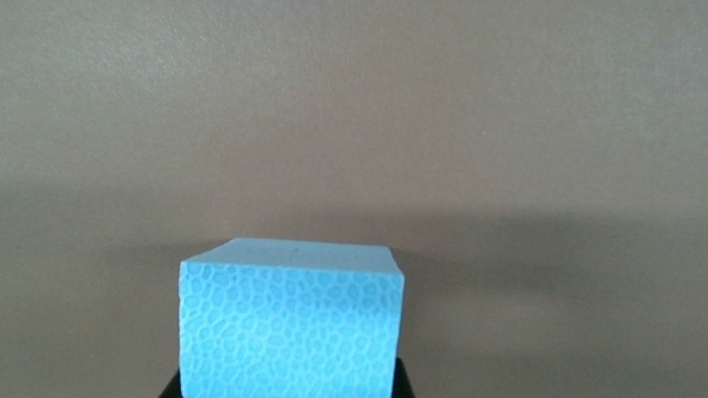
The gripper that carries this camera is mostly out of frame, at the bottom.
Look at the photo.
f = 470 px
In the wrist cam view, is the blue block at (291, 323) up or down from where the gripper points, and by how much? up by 3.4 cm
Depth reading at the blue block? 12.5 cm
